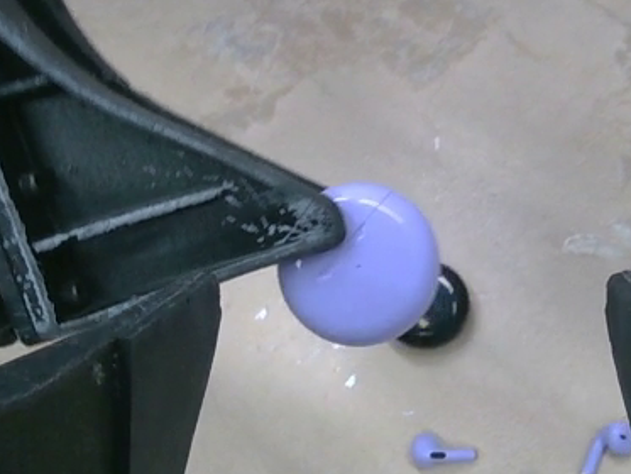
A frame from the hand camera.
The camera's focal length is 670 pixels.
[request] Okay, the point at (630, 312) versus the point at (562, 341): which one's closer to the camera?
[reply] The point at (630, 312).
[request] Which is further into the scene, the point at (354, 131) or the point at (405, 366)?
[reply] The point at (354, 131).
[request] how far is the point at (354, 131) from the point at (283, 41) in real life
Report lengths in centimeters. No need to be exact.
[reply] 11cm.
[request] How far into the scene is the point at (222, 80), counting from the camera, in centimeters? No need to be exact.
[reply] 50cm.
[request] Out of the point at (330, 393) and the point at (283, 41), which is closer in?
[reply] The point at (330, 393).
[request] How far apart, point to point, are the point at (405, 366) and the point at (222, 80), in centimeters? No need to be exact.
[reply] 26cm.
